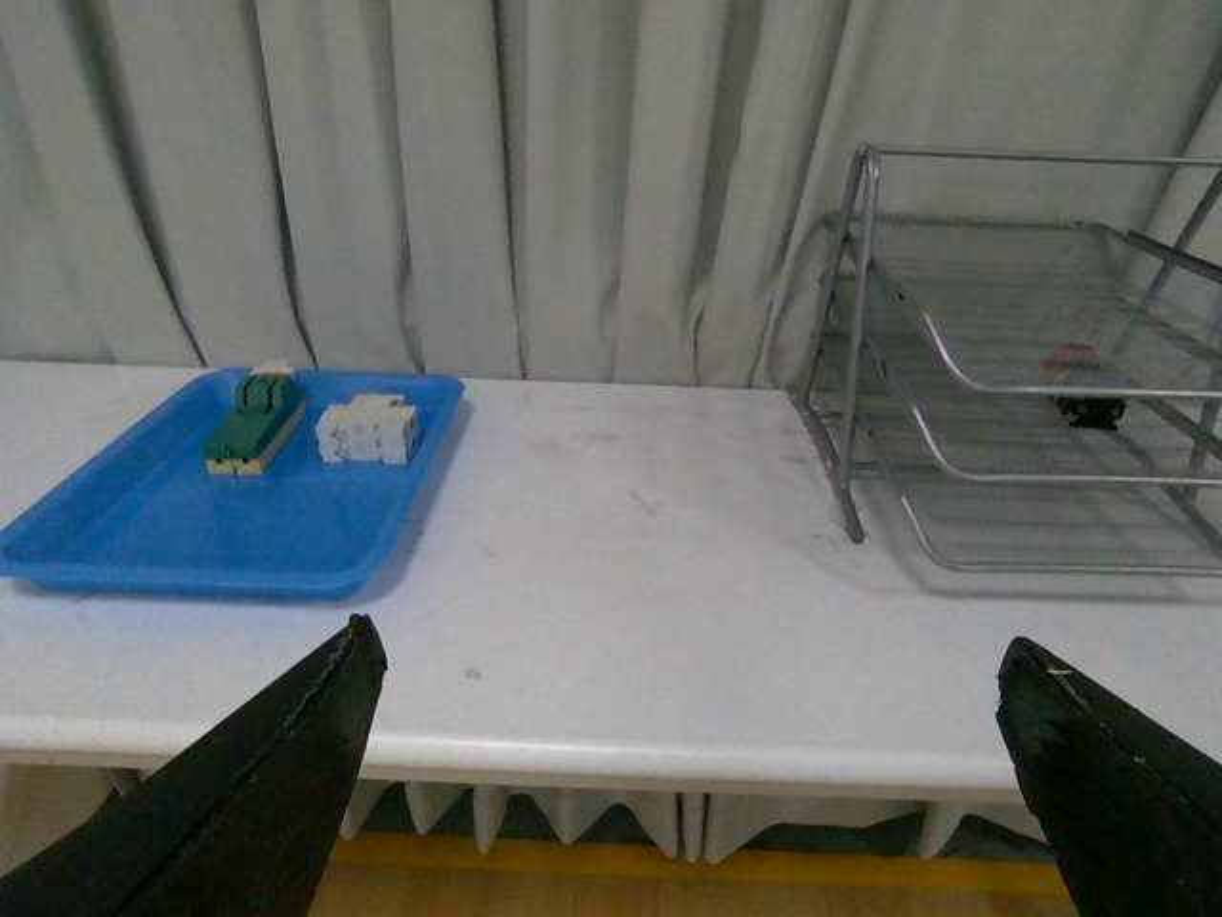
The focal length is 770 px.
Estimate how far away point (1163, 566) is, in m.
0.554
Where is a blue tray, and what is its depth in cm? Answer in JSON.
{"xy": [174, 518], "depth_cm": 58.0}
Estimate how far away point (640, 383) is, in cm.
79.4
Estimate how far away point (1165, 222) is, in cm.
64.0
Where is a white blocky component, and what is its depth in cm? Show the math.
Position in the image: (367, 430)
Edges: (316, 429), (419, 429)
Size in pixels = 419 - 316 = 103 px
Physical size ~ 8.6 cm
Depth = focal length * physical size / size in pixels = 770 * 8.6 / 103 = 64.3 cm
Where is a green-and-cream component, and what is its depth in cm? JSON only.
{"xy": [254, 423], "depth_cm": 66.5}
